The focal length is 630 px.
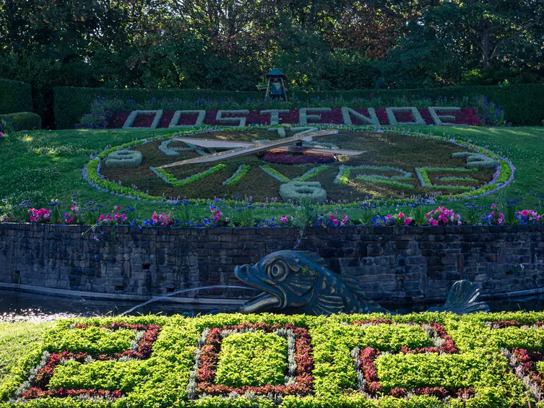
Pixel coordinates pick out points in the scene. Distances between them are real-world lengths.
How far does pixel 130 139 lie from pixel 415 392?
13379mm

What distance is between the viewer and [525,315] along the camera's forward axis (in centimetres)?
636

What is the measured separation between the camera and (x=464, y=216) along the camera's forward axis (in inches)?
443

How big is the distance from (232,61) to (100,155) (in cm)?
1409

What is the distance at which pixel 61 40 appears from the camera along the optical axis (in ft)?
90.1

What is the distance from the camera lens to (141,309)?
9.87 meters

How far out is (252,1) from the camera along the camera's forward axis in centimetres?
3016

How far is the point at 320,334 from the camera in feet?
19.6

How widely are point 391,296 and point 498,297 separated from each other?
1775mm

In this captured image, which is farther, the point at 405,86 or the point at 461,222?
the point at 405,86

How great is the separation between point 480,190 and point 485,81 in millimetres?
15311

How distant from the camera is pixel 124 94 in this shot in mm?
22146

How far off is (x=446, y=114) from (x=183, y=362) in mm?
16528

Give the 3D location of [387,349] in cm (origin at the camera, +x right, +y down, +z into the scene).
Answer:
(106, 134, 573)

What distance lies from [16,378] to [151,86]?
75.9 feet

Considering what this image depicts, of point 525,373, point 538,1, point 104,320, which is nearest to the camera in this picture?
point 525,373

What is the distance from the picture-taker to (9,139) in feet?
57.8

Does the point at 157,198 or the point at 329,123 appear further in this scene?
the point at 329,123

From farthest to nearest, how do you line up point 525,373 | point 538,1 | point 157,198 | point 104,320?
point 538,1 → point 157,198 → point 104,320 → point 525,373

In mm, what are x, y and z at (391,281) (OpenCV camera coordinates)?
(1927, 1261, 10042)

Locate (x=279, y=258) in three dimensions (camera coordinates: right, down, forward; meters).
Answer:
(0.09, 0.59, 6.85)

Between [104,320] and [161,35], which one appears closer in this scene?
[104,320]

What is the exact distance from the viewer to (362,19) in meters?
31.0
